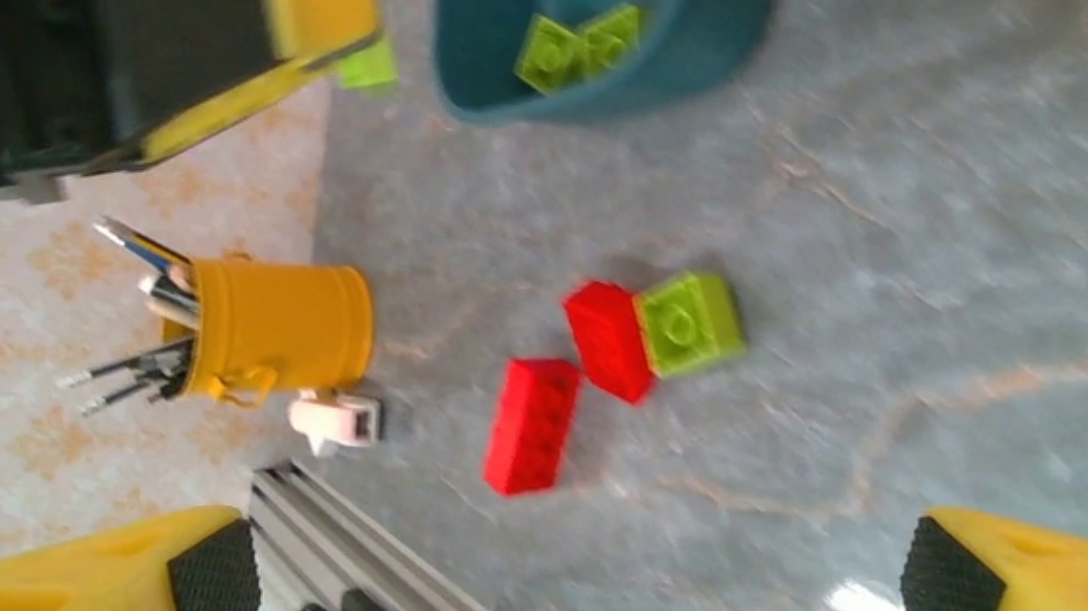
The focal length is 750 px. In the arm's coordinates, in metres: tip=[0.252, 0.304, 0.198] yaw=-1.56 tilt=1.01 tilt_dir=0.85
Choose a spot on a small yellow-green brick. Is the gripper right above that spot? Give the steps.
Small yellow-green brick: at (690, 324)
Going straight down, the gripper lands at: (1071, 445)
Gap right in the picture: about -0.119 m
Gap up in the picture: about 0.039 m
Picture right, in the arm's axes = (cos(yaw), sin(yaw)) = (cos(-1.56), sin(-1.56)) = (0.011, -1.000)
Picture up, in the arm's axes = (-sin(yaw), cos(yaw)) = (1.000, 0.011)
Move = gap right * picture right + gap up * picture up = -0.119 * (0.011, -1.000) + 0.039 * (1.000, 0.011) = (0.038, 0.119) m
Goal = tip + move = (0.252, 0.304) + (0.038, 0.119) = (0.290, 0.423) m
Distance to move = sqrt(0.038^2 + 0.119^2) = 0.125 m
Lined up (within 0.02 m)? 0.125 >= 0.02, so no
